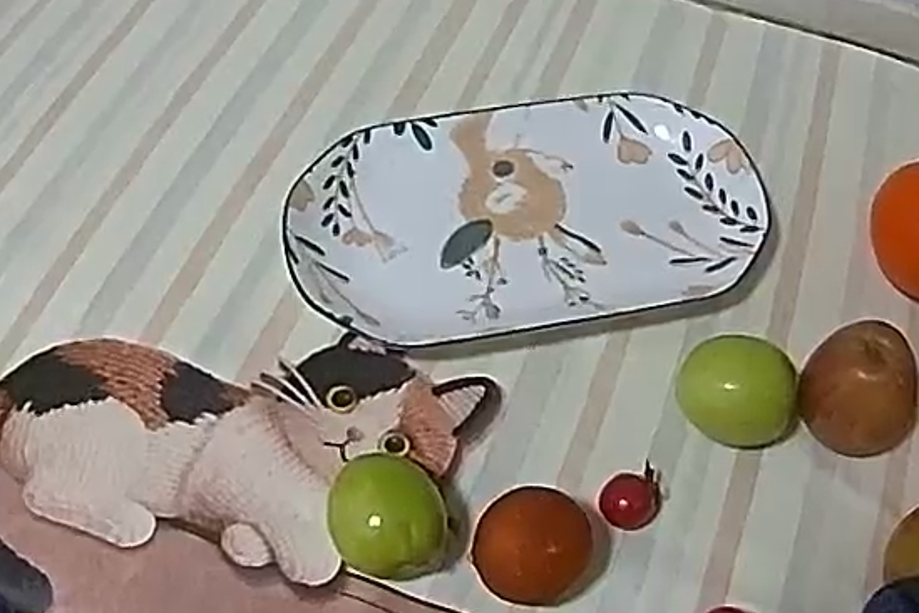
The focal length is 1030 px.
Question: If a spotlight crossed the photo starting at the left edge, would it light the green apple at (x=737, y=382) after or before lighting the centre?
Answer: After

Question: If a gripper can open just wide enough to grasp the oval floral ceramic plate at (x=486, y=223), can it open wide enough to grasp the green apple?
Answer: Yes

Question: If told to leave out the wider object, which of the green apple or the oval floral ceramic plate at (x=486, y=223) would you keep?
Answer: The green apple

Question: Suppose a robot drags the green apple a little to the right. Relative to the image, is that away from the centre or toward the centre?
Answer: Away from the centre

